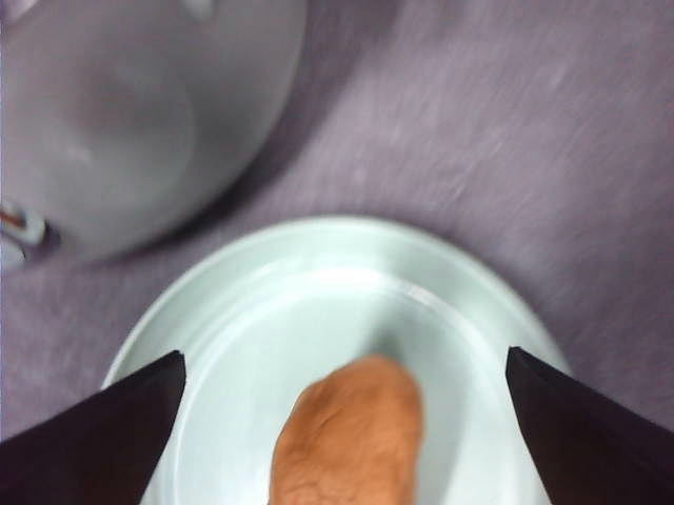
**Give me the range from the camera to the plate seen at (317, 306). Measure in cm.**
Depth: 22.1 cm.

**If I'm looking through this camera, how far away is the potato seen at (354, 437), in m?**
Around 0.152 m.

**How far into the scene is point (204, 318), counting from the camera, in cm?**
The camera is 22.1 cm from point (204, 318).

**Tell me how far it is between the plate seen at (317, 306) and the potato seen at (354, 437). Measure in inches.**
Best guess: 3.1 in.

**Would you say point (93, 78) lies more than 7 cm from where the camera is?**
yep

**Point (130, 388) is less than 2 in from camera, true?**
nope

